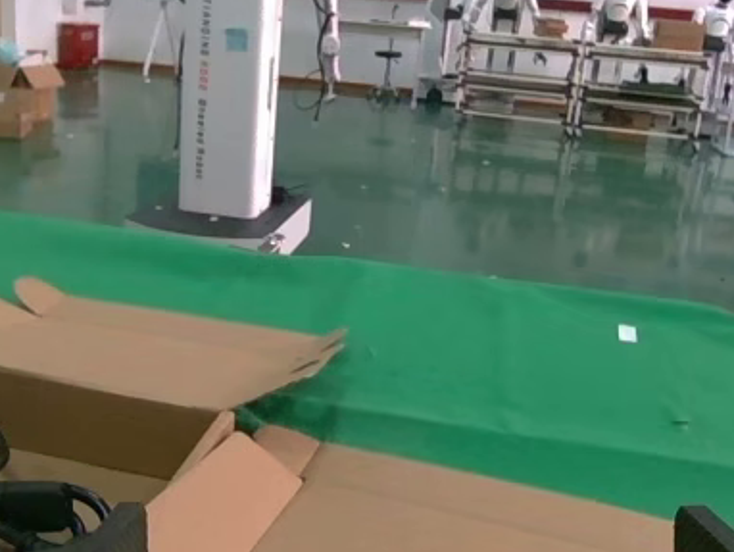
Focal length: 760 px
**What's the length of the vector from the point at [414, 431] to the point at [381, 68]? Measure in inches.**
252.0in.

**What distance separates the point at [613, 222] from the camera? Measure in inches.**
154.1in.

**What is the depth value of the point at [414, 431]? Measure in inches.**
20.8in.

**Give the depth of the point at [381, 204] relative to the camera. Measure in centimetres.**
390.9cm.

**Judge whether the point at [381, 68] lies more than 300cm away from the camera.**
Yes.

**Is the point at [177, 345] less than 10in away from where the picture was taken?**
No.

